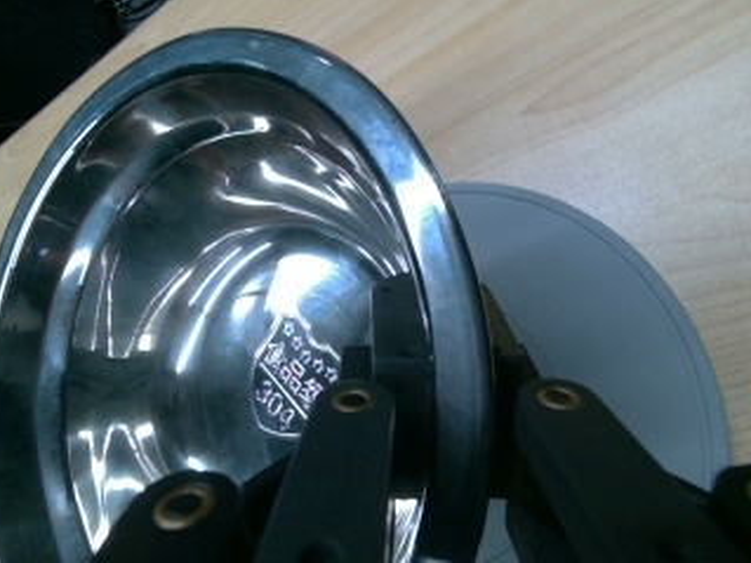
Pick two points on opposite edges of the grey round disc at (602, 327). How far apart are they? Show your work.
True size: about 11.0 cm
Endpoints: (460, 184), (729, 454)
Size in the image = sqrt((729 - 460)^2 + (454 - 184)^2) = 381 px
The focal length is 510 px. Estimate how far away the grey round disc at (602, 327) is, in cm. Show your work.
Distance from the camera = focal length * true size / size in the image = 510 * 11.0 / 381 = 14.7 cm
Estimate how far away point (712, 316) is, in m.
0.137
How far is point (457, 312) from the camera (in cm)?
7.6
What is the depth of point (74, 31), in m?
1.315
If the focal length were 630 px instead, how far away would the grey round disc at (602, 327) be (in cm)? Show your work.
Distance from the camera = focal length * true size / size in the image = 630 * 11.0 / 381 = 18.2 cm
